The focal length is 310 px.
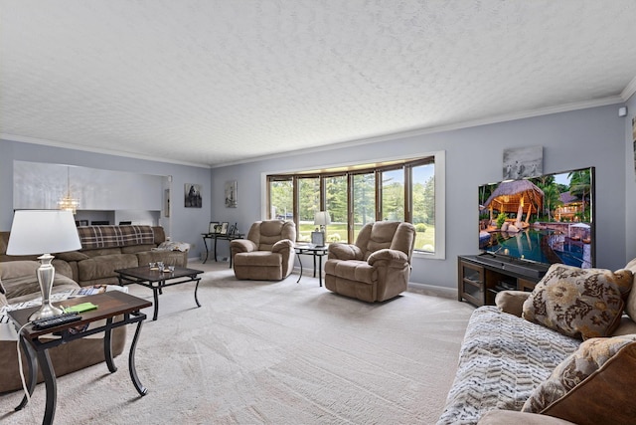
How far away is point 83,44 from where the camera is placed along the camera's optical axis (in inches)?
87.4

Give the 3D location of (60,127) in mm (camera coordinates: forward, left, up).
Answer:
(4398, 3694, 1210)

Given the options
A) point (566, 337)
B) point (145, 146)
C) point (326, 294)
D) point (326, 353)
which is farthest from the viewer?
point (145, 146)

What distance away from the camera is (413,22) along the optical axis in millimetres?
1976

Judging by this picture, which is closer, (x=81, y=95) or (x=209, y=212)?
(x=81, y=95)

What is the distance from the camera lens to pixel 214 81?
2857mm

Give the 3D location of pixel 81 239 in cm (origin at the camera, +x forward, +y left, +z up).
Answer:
(505, 389, -44)

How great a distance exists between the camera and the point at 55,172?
5.39 meters

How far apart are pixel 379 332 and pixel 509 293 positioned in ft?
3.99

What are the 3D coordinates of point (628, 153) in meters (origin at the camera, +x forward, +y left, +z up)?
(3.09, -3.12, 0.59)

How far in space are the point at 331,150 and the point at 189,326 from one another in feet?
12.3

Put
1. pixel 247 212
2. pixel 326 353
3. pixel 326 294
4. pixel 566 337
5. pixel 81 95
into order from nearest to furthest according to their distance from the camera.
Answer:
pixel 566 337 < pixel 326 353 < pixel 81 95 < pixel 326 294 < pixel 247 212

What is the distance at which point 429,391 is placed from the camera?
6.54ft

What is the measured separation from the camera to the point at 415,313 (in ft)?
11.5

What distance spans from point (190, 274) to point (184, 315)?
1.61ft

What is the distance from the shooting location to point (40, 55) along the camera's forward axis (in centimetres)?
237

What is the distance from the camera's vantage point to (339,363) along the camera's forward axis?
2357 millimetres

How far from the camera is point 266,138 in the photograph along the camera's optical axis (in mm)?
5062

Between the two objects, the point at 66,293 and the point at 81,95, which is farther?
the point at 81,95

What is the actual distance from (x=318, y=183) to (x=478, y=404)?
5.28 meters

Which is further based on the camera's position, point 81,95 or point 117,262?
point 117,262

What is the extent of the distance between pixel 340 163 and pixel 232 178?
305 centimetres

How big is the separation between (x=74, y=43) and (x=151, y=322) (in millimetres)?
2560
